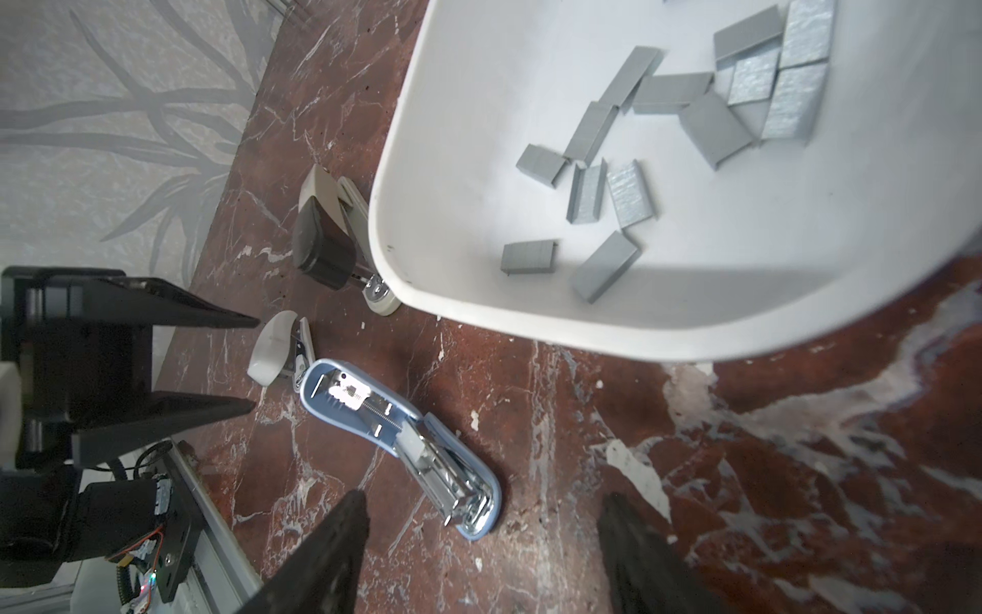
Q: Output the position of the small light-blue plastic stapler relative to the camera: x, y, z in cm, axes x right, y down, z forward.
A: (-3.7, 5.9, 17.2)
Q: How far is the flat grey metal staple strips from the fingertips along the camera's axes (x right, y down, z forward)? Express x, y, z in cm as the signed offset from the fingertips to it.
A: (8.8, -11.4, 3.3)
